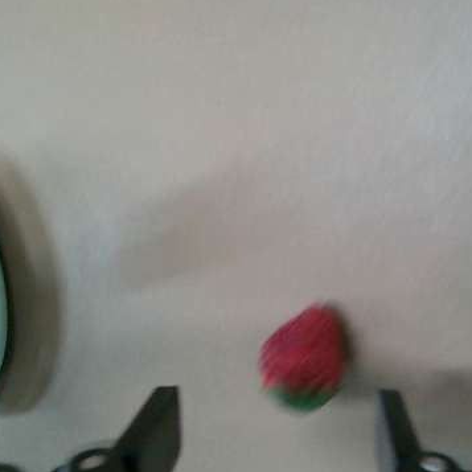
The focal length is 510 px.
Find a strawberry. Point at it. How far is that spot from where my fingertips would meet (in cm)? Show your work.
Where the fingertips would meet: at (280, 413), depth ≈ 16.4 cm
Strawberry: at (303, 356), depth ≈ 17.8 cm
Ahead = object depth - fingertip depth = 17.8 - 16.4 = 1.4 cm
Right of the fingertips ≈ 0.7 cm
Down from the fingertips ≈ -1.5 cm
Distance = √(ahead² + right² + down²) = √(1.4² + 0.7² + (-1.5)²) = 2.2 cm
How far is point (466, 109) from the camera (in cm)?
16.3
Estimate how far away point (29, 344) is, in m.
0.31
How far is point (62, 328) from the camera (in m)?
0.29
